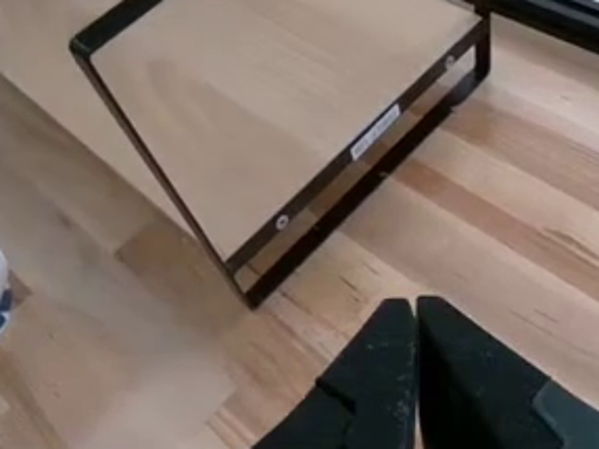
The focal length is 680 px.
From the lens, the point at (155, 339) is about 358 mm away.
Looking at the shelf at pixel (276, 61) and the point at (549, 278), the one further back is the shelf at pixel (276, 61).
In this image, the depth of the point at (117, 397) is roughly 345 mm.
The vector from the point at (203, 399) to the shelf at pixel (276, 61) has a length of 188 mm.
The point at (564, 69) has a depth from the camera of 391 mm.
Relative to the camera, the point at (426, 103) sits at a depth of 388 mm.
